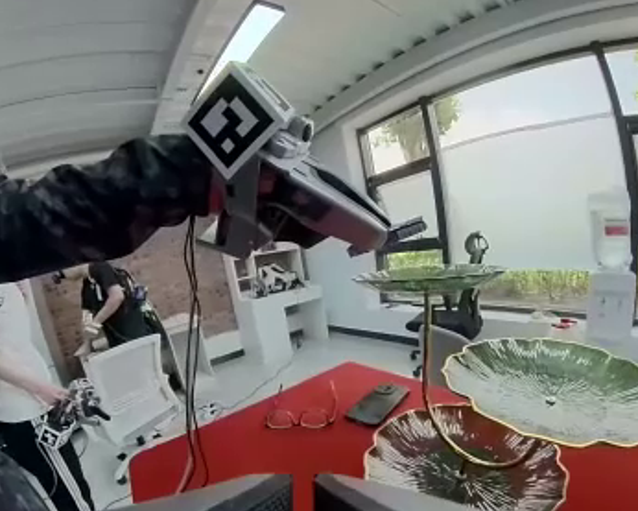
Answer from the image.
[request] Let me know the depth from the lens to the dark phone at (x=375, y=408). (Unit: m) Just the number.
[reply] 0.468
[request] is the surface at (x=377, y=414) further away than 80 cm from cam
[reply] no
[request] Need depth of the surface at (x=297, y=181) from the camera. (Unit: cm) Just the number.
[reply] 22.6
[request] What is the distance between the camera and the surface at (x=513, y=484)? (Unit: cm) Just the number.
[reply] 21.9
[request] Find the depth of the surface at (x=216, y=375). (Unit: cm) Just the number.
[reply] 280.7
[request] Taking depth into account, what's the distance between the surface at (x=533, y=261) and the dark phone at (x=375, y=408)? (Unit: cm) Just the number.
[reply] 258.1
